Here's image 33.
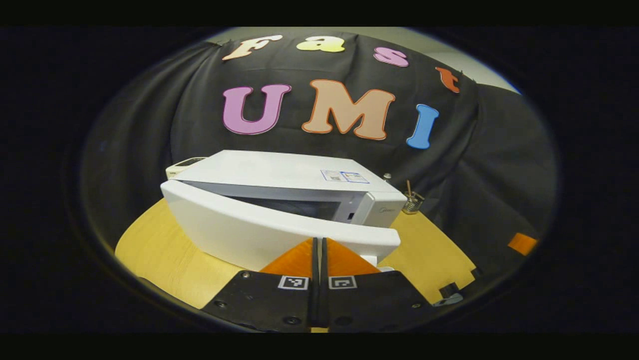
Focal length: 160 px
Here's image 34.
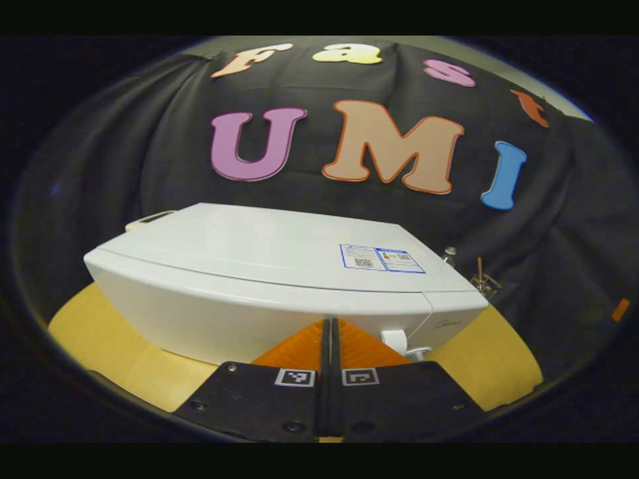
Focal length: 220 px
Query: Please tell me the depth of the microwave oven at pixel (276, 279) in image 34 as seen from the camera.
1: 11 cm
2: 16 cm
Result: 2
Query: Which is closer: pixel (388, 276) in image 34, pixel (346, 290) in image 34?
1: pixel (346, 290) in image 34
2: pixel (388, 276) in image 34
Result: 1
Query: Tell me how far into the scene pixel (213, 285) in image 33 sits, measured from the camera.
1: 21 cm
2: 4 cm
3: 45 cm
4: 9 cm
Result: 1
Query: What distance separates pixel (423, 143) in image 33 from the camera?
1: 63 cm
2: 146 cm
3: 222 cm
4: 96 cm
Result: 1
